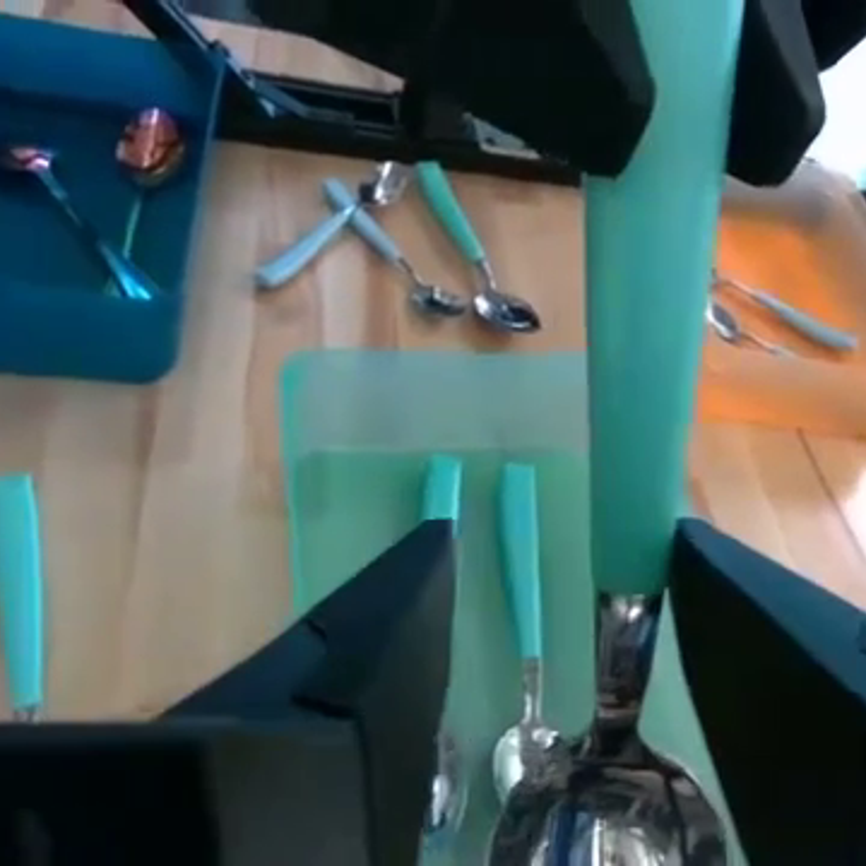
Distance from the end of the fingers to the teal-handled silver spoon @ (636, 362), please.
1.2 in.
